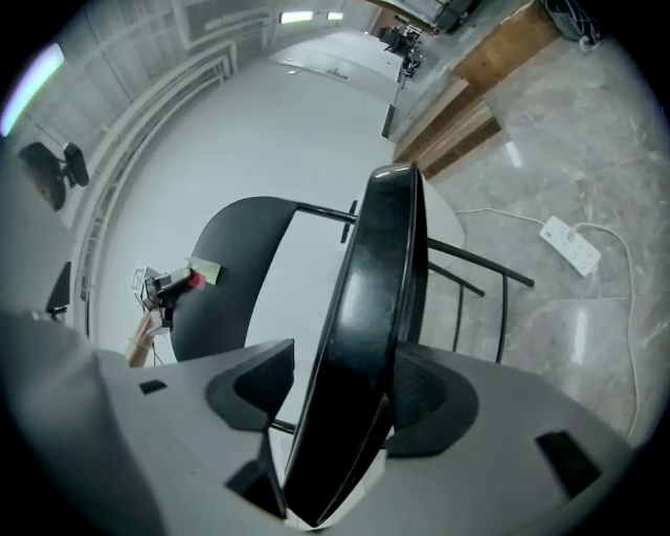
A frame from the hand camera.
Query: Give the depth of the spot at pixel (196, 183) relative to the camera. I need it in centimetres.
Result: 96.5 cm
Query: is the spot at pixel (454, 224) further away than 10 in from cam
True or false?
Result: True
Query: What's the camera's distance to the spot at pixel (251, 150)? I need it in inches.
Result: 43.8 in
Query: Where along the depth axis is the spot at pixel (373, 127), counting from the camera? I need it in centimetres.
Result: 149.1 cm
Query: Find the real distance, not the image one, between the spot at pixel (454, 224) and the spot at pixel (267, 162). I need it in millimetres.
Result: 1407 mm
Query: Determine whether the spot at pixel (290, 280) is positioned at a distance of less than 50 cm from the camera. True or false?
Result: False
